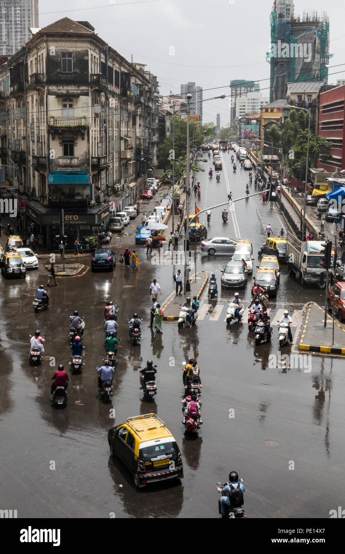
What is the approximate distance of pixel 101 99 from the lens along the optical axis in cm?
5656

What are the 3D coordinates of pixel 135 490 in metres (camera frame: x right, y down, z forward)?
(-0.86, 5.01, 14.42)

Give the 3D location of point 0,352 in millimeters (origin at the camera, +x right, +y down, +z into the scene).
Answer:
(-6950, 3036, 24891)

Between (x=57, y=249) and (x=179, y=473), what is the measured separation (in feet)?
128

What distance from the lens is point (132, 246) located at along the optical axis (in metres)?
54.1

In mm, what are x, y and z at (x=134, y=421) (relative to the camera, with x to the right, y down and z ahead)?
(-977, 3747, 15977)

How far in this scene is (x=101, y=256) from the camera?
139ft

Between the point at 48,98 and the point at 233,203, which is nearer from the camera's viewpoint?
the point at 48,98

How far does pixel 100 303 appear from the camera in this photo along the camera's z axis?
3325 centimetres

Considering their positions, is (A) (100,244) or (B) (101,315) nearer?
(B) (101,315)

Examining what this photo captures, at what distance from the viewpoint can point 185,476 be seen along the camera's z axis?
1503 centimetres

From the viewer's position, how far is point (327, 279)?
26828 mm

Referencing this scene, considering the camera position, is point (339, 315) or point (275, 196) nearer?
point (339, 315)

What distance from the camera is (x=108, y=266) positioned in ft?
140

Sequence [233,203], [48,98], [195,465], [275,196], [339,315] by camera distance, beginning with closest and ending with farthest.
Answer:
[195,465]
[339,315]
[275,196]
[48,98]
[233,203]

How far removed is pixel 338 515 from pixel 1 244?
146 feet

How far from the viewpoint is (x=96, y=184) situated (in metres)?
56.1

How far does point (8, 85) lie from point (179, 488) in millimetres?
70941

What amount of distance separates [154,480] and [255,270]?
30.3 m

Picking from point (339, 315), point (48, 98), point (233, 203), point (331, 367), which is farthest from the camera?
point (233, 203)

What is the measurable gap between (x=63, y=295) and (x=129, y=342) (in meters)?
9.83

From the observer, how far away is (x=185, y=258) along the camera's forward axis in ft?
119

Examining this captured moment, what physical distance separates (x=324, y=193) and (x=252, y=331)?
117 feet
